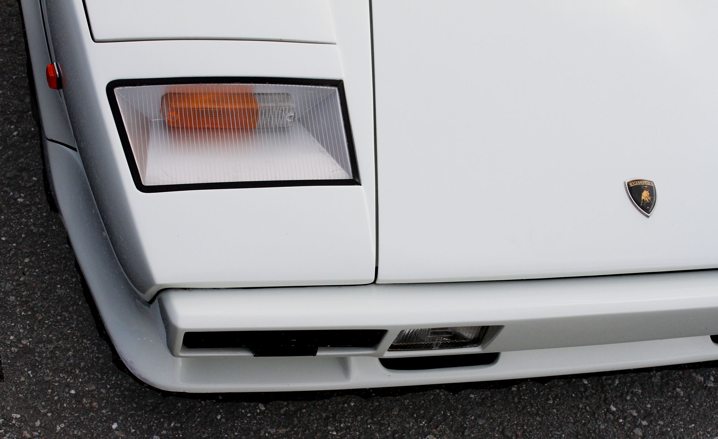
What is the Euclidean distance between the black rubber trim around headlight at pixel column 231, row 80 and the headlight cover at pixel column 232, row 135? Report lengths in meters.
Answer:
about 0.083 meters
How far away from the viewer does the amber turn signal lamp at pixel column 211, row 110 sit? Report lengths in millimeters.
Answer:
about 1204 millimeters
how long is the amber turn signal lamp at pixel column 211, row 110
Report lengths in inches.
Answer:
about 5.8 inches
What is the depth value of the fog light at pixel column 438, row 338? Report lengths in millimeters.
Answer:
about 1265 millimeters
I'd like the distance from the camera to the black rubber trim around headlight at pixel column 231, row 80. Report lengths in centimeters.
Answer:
about 119.7 centimeters
